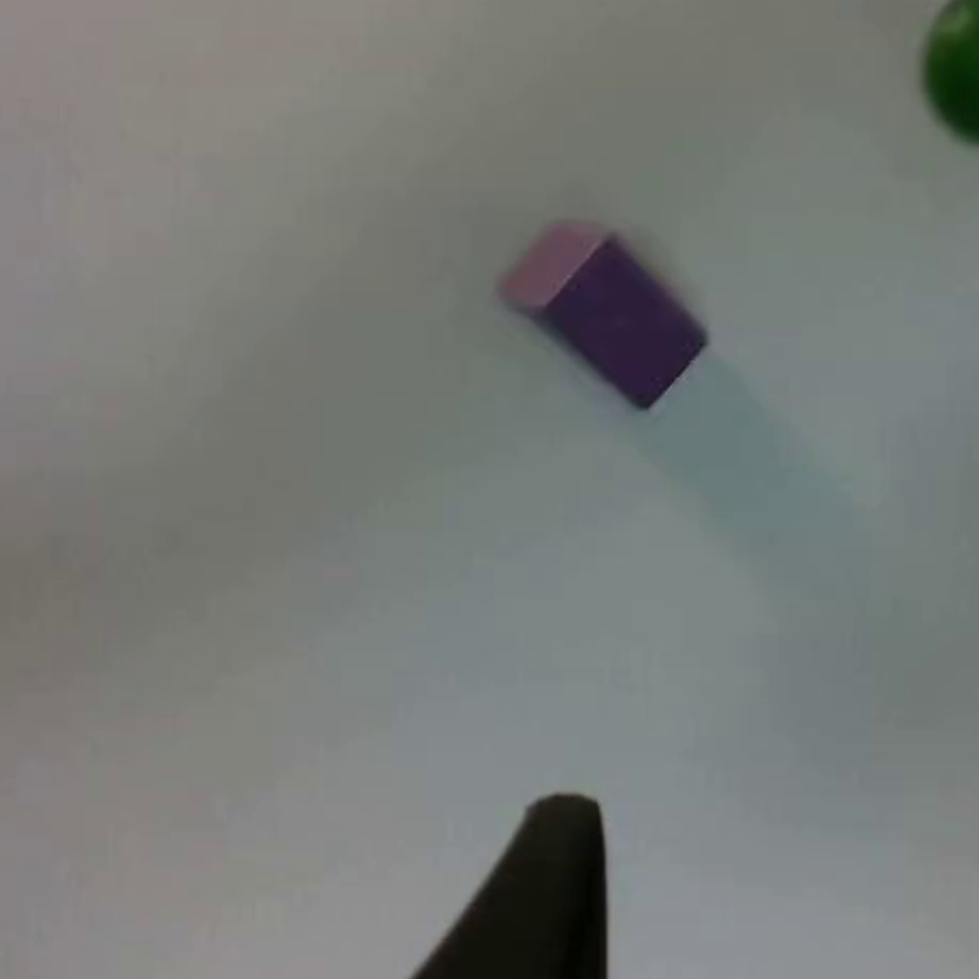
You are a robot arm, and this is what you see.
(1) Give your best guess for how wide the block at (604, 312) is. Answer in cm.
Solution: Roughly 3.3 cm.
